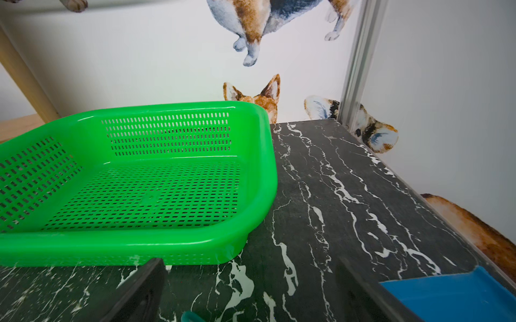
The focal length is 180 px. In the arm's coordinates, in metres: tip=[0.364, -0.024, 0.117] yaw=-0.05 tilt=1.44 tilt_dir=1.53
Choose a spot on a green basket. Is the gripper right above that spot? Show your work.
Green basket: at (259, 156)
Going straight down, the gripper lands: below the image
Gap right in the image: about 0.008 m
Gap up in the image: about 0.146 m
Image right, in the arm's axes = (cos(yaw), sin(yaw)) = (cos(-0.05), sin(-0.05)) = (0.999, -0.050)
Image up, in the arm's axes = (-sin(yaw), cos(yaw)) = (0.050, 0.999)
Move = gap right * image right + gap up * image up = 0.008 * (0.999, -0.050) + 0.146 * (0.050, 0.999) = (0.015, 0.145) m
Goal = tip + move = (0.364, -0.024) + (0.015, 0.145) = (0.379, 0.121) m
Distance to move = sqrt(0.015^2 + 0.145^2) = 0.146 m
Lined up (within 0.02 m)? 0.146 >= 0.02, so no
